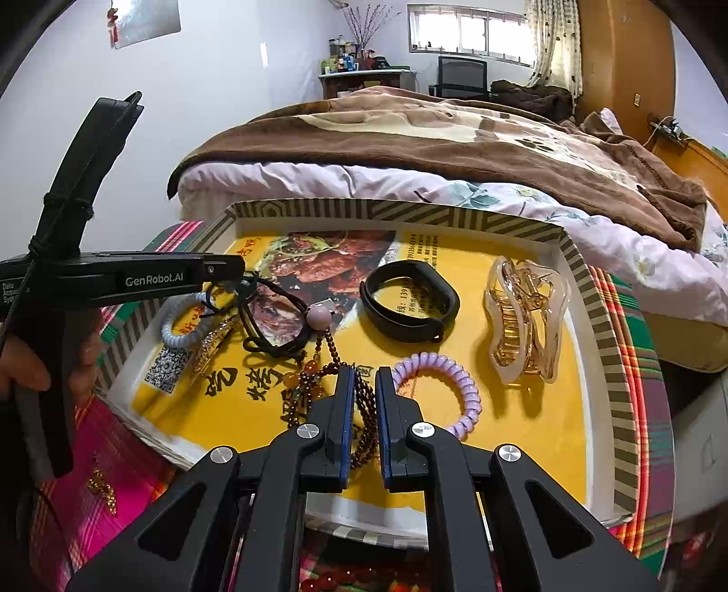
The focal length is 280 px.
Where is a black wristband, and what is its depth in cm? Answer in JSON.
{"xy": [410, 329], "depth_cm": 15.8}
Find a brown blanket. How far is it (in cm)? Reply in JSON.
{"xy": [423, 140], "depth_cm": 61.4}
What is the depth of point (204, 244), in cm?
23.1
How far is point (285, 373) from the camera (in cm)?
15.8
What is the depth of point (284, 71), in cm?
144.6
